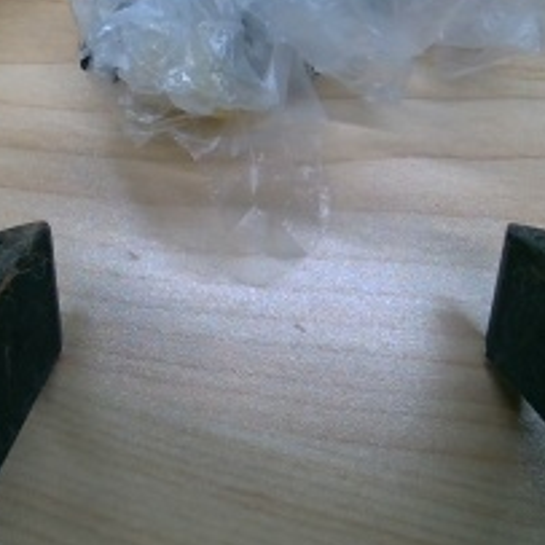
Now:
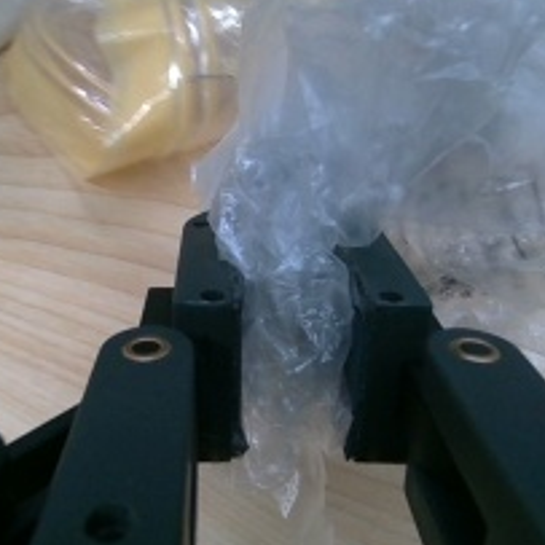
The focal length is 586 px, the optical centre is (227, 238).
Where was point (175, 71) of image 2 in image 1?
out of view
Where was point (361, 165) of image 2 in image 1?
out of view
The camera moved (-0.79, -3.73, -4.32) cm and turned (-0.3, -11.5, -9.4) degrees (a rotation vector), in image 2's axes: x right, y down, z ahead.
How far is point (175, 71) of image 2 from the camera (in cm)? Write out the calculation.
In image 1: out of view, so can't triangulate
Estimated depth ≈ 16.2 cm
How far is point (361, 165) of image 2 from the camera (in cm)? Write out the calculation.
In image 1: out of view, so can't triangulate
Estimated depth ≈ 9.6 cm
